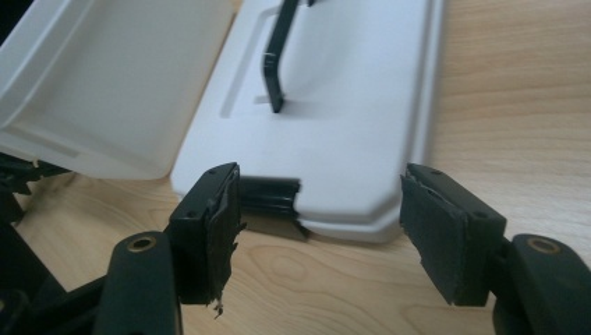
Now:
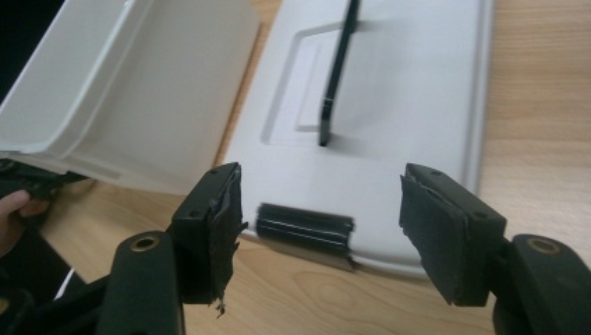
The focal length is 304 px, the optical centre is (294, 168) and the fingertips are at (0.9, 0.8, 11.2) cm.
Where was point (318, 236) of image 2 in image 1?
[265, 202]
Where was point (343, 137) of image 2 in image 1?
[295, 102]
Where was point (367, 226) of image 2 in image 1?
[313, 186]
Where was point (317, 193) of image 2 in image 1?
[267, 158]
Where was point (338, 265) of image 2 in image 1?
[290, 236]
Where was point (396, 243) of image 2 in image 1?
[345, 201]
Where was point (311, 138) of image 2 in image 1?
[266, 108]
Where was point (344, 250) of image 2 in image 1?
[291, 214]
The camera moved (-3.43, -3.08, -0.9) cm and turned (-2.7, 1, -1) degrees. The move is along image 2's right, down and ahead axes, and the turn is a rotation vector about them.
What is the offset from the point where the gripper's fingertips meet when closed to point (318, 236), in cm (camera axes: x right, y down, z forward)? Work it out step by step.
Match in image 1: (265, 202)
Lens distortion: small
Without the rotation = (265, 202) rotated by (2.7, -1, 1) degrees = (259, 187)
Parallax in x = 259 - 318 = -59 px
Pixels from centre = 259 - 294 = -35 px
Depth = (focal length × move right - pixels from centre × move ahead) / parallax = (304 × (-3.43) - (-35) × (-0.9)) / (-59) = (-1042.72 - 31.5) / (-59) = -1074.22 / (-59) = 18.2 cm
Right of the camera = (x - centre x) × depth / focal length = (318 - 294) × 18.2 / 304 = 1.4 cm
Down from the camera = (y - centre y) × depth / focal length = (236 - 168) × 18.2 / 304 = 4.1 cm
Offset = (right, down, depth) - fingertips = (1.4, 4.1, 18.2) - (0.9, 0.8, 11.2) = (0.5, 3.3, 7.0) cm
Between the fingers? no
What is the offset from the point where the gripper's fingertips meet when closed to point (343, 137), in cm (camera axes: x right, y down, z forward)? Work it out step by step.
Match in image 1: (295, 102)
Lens distortion: small
Without the rotation = (295, 102) rotated by (2.7, -1, 1) degrees = (291, 87)
Parallax in x = 291 - 343 = -52 px
Pixels from centre = 291 - 294 = -3 px
Depth = (focal length × move right - pixels from centre × move ahead) / parallax = (304 × (-3.43) - (-3) × (-0.9)) / (-52) = (-1042.72 - 2.7) / (-52) = -1045.42 / (-52) = 20.1 cm
Right of the camera = (x - centre x) × depth / focal length = (343 - 294) × 20.1 / 304 = 3.2 cm
Down from the camera = (y - centre y) × depth / focal length = (137 - 168) × 20.1 / 304 = -2.0 cm
Offset = (right, down, depth) - fingertips = (3.2, -2.0, 20.1) - (0.9, 0.8, 11.2) = (2.3, -2.8, 8.9) cm
Between the fingers? no
